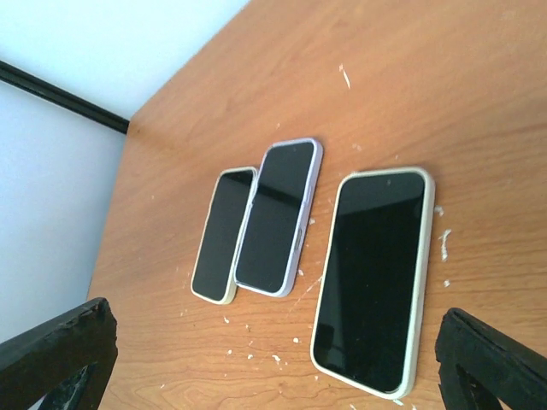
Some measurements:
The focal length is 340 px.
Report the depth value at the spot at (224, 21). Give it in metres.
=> 0.590
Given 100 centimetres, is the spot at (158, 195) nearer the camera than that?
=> Yes.
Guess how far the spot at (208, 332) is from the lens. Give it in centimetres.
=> 35.8
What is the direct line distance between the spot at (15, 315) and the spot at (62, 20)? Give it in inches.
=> 22.2
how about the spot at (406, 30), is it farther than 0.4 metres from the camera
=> No.
